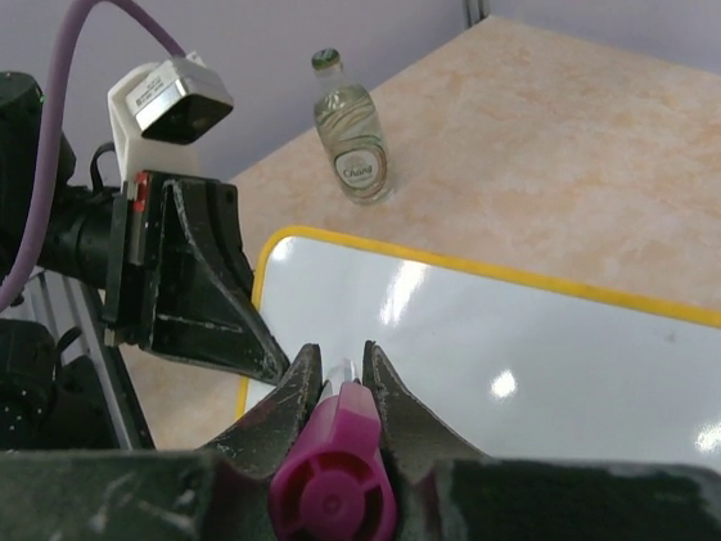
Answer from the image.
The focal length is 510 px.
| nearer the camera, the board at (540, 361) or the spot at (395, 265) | board at (540, 361) |
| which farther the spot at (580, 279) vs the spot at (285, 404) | spot at (580, 279) |
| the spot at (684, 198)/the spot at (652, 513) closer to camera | spot at (652, 513) |
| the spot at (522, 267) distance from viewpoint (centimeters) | 47.0 |
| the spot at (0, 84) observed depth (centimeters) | 27.2 |
